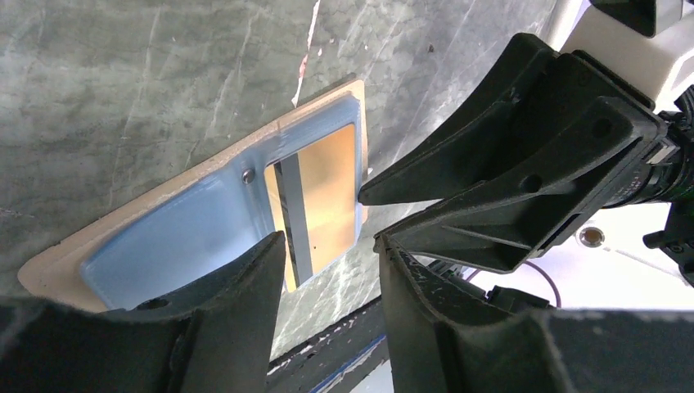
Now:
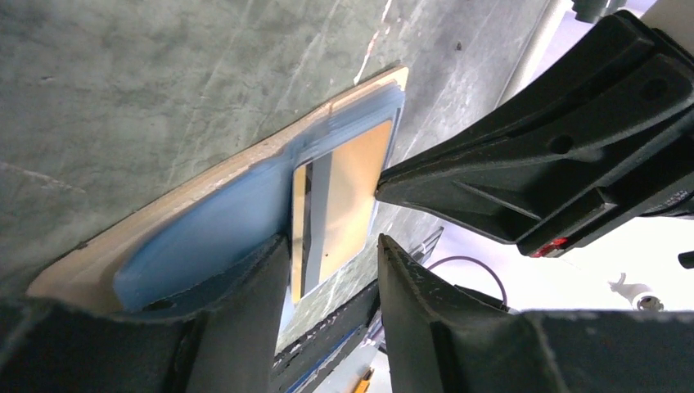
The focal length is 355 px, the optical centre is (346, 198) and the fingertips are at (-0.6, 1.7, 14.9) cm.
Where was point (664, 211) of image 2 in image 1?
[627, 201]
